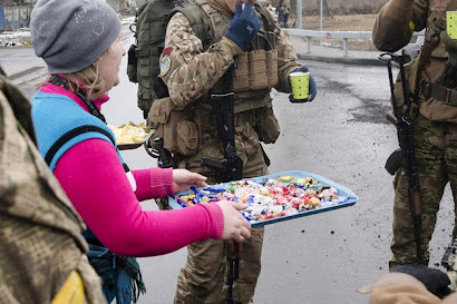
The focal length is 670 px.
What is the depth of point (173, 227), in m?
1.62
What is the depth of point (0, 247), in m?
0.93
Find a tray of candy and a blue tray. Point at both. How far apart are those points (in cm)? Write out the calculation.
Tray of candy: pixel (274, 195), depth ≈ 204.6 cm
Blue tray: pixel (337, 204), depth ≈ 194.7 cm
Gap in the image plane ≈ 16.8 cm
Depth gap = 204.6 − 194.7 = 9.9 cm
Straight-line distance = √(gap in the image plane² + depth gap²) = √(16.8² + 9.9²) = 19.5 cm
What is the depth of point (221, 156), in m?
2.47
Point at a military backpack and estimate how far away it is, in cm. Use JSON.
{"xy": [155, 41], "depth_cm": 262.4}
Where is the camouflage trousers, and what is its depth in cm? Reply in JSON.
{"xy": [213, 257], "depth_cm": 223.1}
